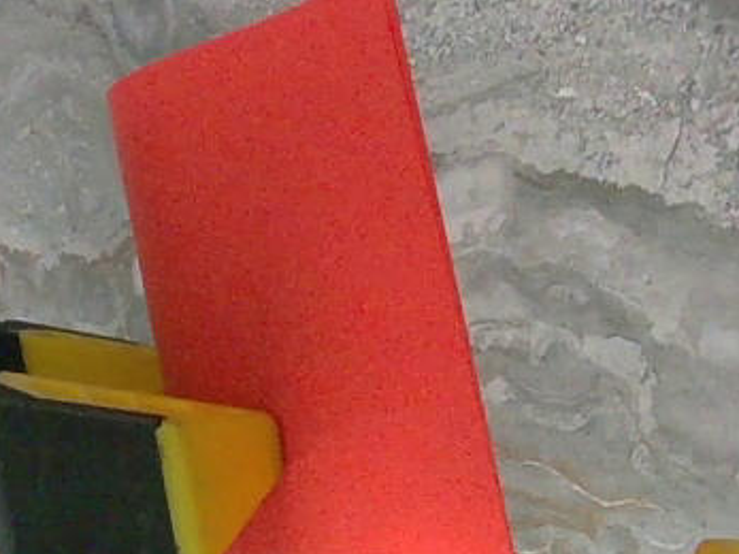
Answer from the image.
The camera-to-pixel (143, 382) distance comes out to 236 mm.
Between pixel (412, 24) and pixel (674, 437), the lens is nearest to pixel (674, 437).
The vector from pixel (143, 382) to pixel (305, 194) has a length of 82 mm.
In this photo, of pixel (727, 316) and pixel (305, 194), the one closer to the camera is pixel (727, 316).
